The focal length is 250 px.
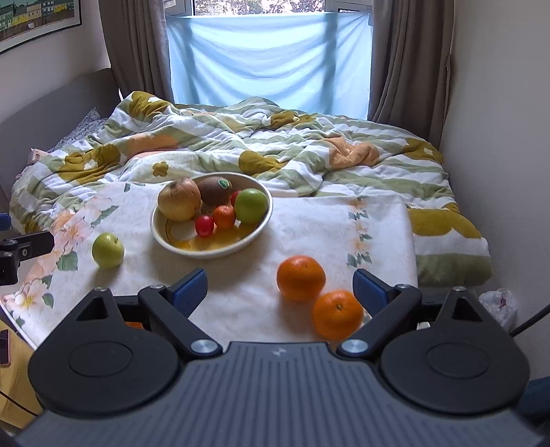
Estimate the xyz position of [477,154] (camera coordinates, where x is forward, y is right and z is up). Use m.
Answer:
(0.771, 0.791, 0.226)

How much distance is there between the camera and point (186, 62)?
4.687ft

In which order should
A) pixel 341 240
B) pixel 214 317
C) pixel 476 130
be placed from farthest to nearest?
1. pixel 476 130
2. pixel 341 240
3. pixel 214 317

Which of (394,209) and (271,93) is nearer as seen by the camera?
(394,209)

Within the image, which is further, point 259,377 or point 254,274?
point 254,274

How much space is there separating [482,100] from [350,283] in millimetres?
962

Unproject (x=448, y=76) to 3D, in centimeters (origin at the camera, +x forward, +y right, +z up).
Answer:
(92.2, 83.4, 66.3)

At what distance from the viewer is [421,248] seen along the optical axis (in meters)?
0.498

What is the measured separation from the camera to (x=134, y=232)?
391 millimetres

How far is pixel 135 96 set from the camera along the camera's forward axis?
3.551 ft

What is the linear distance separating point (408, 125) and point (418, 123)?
0.062 meters

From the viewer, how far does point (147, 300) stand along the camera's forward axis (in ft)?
0.255

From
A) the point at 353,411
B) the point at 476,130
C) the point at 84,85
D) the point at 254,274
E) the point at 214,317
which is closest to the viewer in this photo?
the point at 353,411

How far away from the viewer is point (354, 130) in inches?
44.01

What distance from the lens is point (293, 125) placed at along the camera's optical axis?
111.9 cm

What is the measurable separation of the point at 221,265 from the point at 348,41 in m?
1.426

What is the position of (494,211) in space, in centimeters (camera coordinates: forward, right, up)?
(64.3, 74.0, -0.2)

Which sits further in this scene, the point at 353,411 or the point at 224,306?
the point at 224,306

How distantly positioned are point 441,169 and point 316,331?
85.6 centimetres

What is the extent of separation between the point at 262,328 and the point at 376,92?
1.361 meters

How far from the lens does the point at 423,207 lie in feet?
2.300

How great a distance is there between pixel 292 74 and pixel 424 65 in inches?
30.48

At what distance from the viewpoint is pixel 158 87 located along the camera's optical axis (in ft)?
4.589
